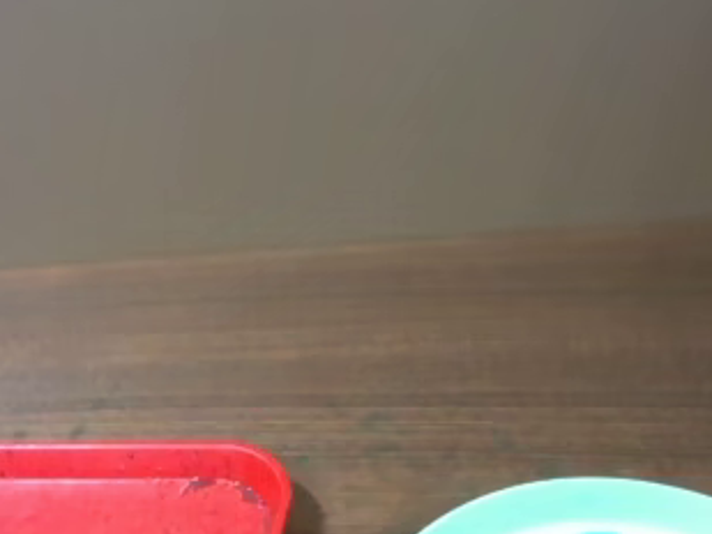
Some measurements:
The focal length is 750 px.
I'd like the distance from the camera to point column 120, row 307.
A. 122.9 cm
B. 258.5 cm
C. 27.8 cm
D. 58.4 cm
D
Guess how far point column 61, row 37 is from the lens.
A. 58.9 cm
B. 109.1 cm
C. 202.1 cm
A
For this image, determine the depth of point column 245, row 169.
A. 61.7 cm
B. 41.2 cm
A
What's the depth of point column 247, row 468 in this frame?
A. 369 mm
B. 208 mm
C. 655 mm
A
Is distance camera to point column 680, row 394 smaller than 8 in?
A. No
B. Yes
A
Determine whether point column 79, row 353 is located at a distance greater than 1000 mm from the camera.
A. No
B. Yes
A
